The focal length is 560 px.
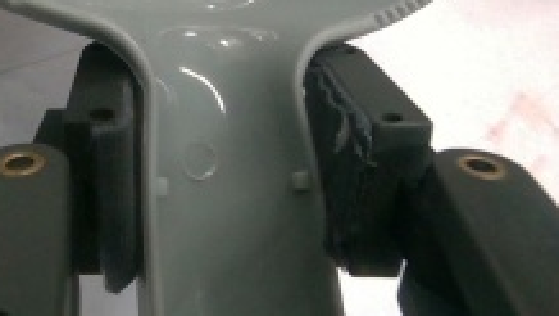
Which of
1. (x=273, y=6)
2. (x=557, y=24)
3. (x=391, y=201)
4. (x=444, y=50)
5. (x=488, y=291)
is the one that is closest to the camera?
(x=488, y=291)

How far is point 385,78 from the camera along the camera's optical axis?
97 millimetres

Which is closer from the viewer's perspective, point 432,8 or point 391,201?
point 391,201

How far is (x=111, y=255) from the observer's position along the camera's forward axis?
81 millimetres

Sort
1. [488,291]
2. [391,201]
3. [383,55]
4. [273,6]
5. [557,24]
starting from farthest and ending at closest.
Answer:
[557,24] > [383,55] > [273,6] > [391,201] > [488,291]

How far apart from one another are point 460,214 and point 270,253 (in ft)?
0.096

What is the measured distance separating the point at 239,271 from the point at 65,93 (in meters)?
0.097

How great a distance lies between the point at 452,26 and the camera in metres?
0.270

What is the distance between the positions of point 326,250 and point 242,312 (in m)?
0.017

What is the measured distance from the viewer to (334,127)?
93 millimetres

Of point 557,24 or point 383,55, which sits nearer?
point 383,55

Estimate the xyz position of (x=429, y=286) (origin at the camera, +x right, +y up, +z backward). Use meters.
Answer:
(0.020, -0.018, -0.083)

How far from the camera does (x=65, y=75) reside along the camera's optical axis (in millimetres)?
159

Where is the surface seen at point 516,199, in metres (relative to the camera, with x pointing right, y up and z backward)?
(0.030, -0.005, -0.079)

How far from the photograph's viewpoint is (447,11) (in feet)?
0.894

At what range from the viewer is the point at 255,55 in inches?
3.99

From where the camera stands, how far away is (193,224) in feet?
0.288

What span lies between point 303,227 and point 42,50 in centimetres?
10.9

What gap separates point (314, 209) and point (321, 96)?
0.019 metres

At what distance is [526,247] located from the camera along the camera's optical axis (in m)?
0.070

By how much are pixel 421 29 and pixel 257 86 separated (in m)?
0.176

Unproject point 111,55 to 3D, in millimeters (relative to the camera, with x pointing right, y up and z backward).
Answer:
(-30, 18, -95)

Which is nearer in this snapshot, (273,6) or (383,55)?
(273,6)
